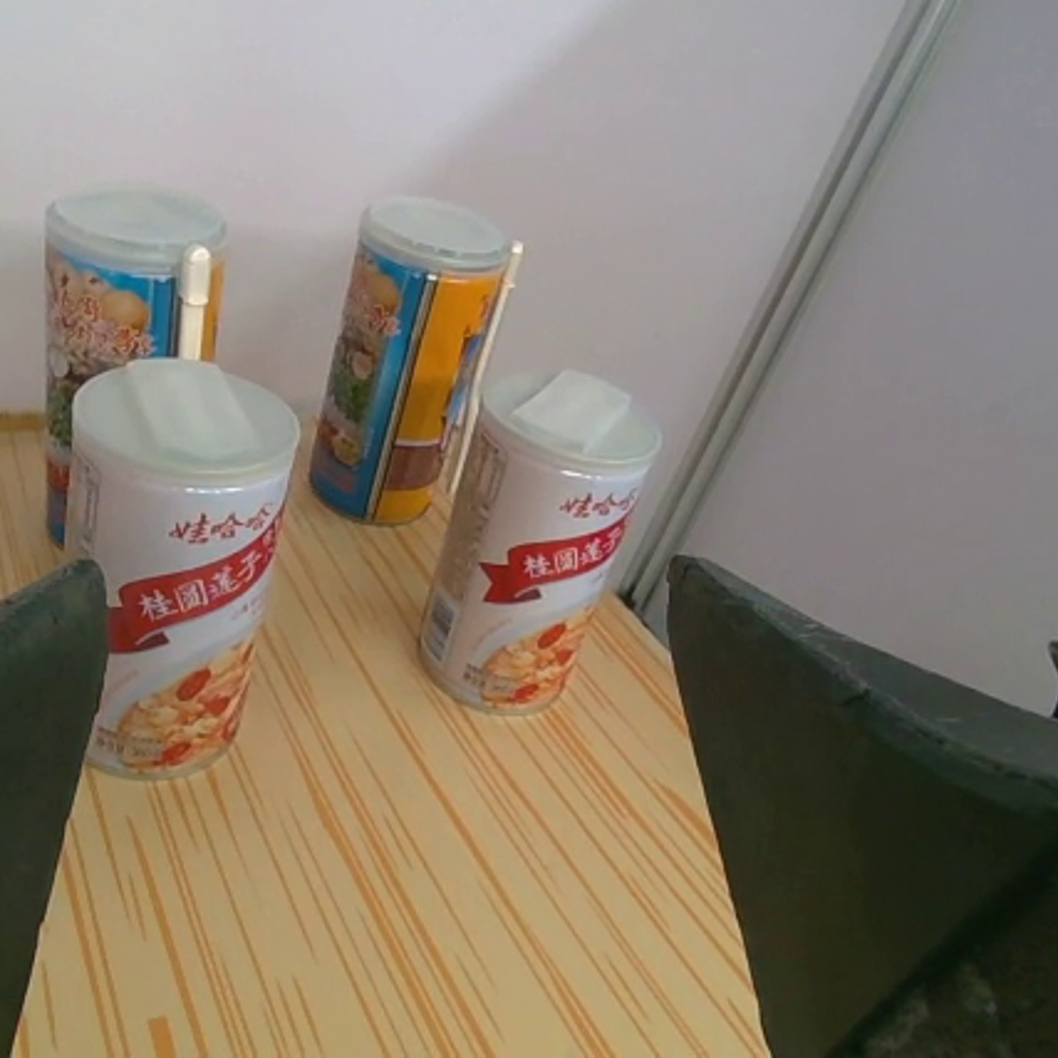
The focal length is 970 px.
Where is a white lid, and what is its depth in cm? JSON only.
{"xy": [179, 419], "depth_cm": 27.5}
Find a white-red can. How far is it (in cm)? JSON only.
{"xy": [566, 449], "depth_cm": 32.5}
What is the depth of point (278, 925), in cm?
27.8
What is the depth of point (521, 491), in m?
0.33
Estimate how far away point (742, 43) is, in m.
0.71
